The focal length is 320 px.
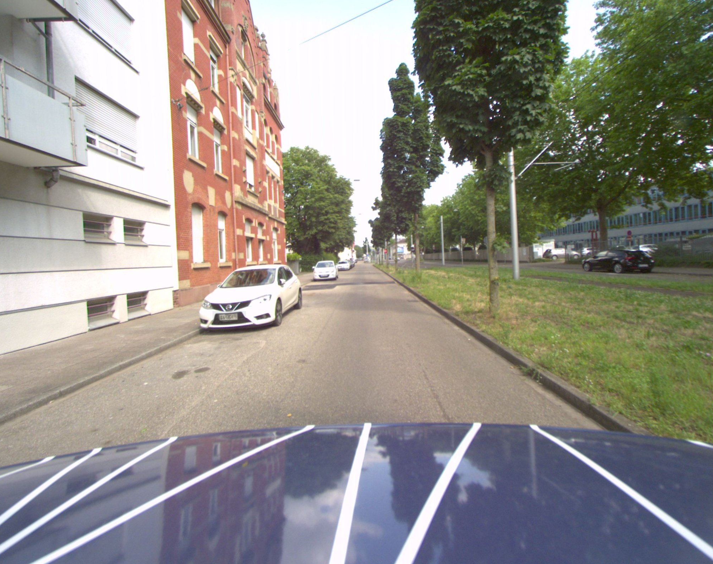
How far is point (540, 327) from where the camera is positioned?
6.39m

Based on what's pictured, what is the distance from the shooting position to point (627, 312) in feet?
24.5

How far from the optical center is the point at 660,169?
1936cm

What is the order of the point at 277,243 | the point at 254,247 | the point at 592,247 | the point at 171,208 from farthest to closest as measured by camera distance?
the point at 592,247 > the point at 277,243 > the point at 254,247 > the point at 171,208

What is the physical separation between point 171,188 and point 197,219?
2.23 m

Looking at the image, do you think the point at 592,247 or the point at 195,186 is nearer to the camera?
the point at 195,186

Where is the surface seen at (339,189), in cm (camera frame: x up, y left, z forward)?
(1290, 231, 4440)

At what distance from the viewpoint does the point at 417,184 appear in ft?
49.8

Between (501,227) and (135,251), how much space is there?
4677cm

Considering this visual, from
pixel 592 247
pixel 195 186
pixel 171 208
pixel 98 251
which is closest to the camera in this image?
pixel 98 251

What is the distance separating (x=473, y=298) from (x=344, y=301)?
4.78 metres

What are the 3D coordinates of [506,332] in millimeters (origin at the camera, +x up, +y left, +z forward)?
(-929, -2792, 5971)

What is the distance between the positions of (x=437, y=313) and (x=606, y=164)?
25.3 metres

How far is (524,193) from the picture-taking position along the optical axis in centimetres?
3123

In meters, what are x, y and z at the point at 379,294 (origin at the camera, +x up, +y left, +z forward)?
(-0.55, -1.06, 14.52)

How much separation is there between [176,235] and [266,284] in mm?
3874

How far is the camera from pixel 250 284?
1041 cm

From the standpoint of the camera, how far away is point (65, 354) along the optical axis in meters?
6.51

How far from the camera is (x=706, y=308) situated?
738 centimetres

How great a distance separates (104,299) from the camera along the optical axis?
8331 millimetres

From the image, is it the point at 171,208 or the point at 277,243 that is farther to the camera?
the point at 277,243

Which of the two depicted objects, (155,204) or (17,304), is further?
(155,204)

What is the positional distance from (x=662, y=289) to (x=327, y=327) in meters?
11.4
